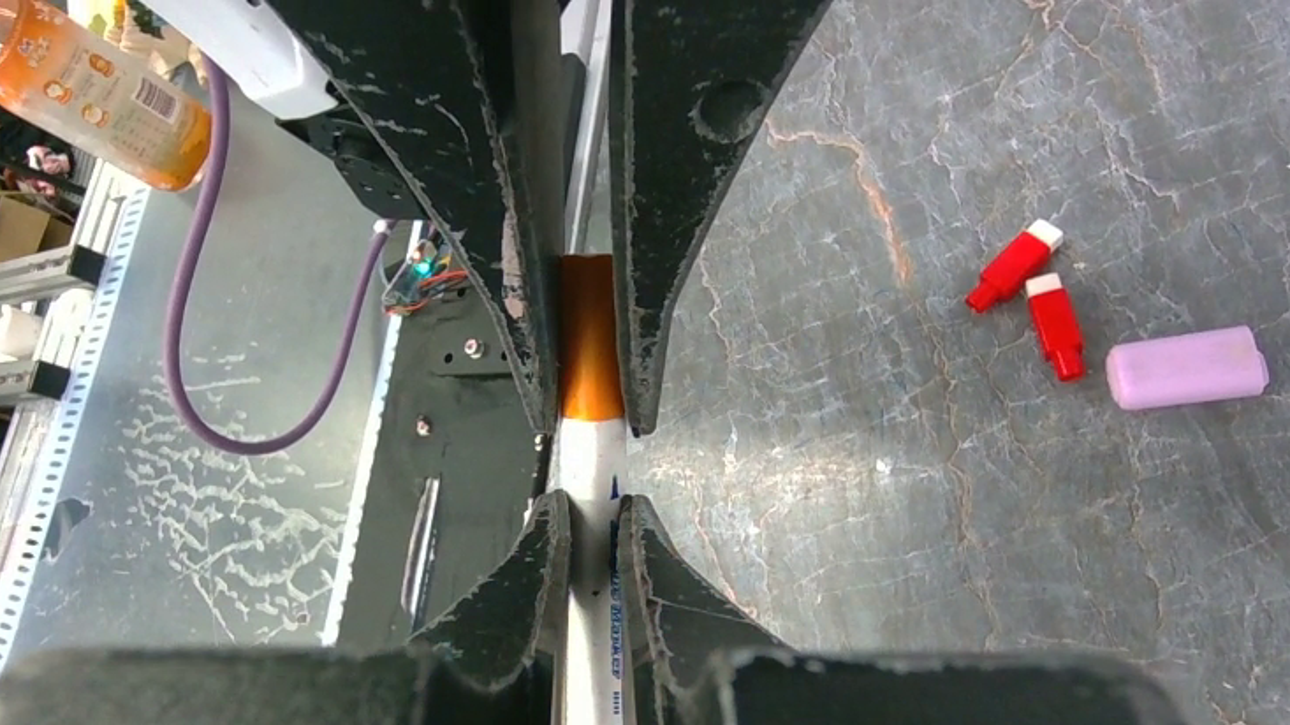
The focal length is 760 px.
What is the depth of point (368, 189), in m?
0.349
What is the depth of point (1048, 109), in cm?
31.1
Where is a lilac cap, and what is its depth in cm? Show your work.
Pixel: (1194, 368)
Opposite edges: (1182, 336), (1191, 402)
Size in the image = √((1191 − 1182)² + (402 − 336)²) = 67 px
Physical size ≈ 2.2 cm
Depth = focal length × physical size ÷ size in the image = 760 × 2.2 ÷ 67 = 25.0 cm
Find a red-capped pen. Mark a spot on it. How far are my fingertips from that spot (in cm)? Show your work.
Where the fingertips would meet: at (598, 510), depth ≈ 15.0 cm
Red-capped pen: at (1053, 317), depth ≈ 27.8 cm
Forward = object depth − fingertip depth = 27.8 − 15.0 = 12.8 cm
Right of the fingertips ≈ 16.6 cm
Down from the fingertips ≈ -5.6 cm
Distance = √(forward² + right² + down²) = √(12.8² + 16.6² + (-5.6)²) = 21.7 cm
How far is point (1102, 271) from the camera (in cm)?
28.5
